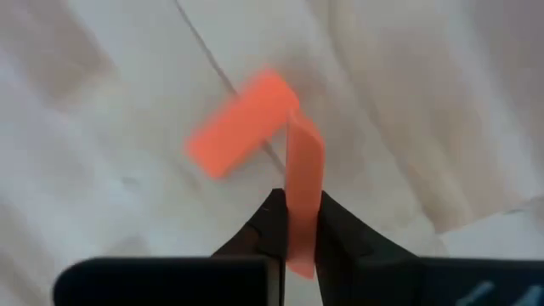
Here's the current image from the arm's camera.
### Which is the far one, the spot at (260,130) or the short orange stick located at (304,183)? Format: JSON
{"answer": "spot at (260,130)"}

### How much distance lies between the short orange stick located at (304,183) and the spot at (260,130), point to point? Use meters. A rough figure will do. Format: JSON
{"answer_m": 0.03}

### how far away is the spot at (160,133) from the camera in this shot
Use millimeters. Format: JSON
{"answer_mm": 130}

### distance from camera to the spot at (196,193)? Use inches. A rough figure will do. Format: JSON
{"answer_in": 5}

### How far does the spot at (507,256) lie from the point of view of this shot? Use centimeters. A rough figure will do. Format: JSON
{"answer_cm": 12}

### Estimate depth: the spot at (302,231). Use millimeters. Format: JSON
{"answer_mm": 86}

